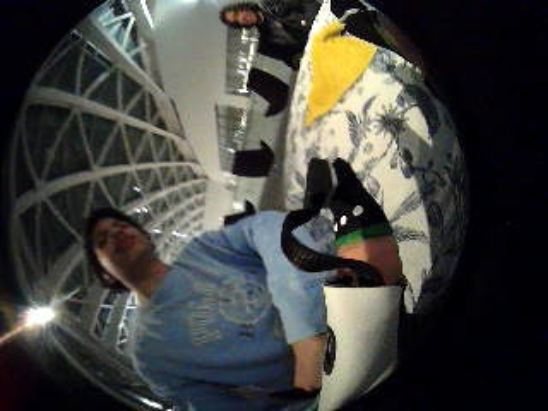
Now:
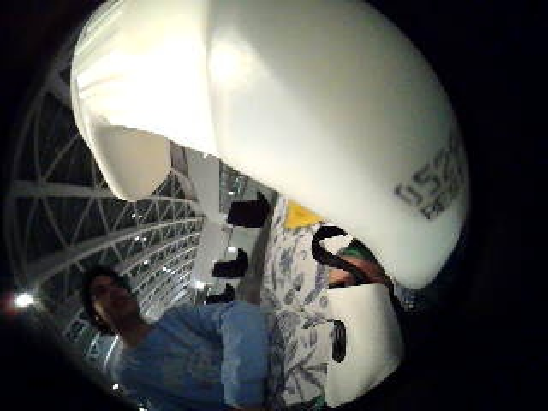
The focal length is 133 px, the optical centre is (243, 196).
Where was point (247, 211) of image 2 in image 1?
[252, 160]
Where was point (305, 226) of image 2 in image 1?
[326, 113]
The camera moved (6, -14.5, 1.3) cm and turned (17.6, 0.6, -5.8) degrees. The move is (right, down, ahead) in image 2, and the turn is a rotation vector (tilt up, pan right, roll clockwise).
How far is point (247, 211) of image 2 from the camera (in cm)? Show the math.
Same point in image 1: (252, 160)
Lens distortion: small
With the camera's turn undone = (252, 160) rotated by (-17.6, -0.6, 5.8) degrees = (252, 203)
Disparity in y = 203 - 211 = -8 px, too small to triangulate
Depth ~ 285.4 cm
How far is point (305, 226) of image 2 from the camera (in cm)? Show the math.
Same point in image 1: (326, 113)
Lens distortion: too large to triangulate
Depth ~ 26.5 cm
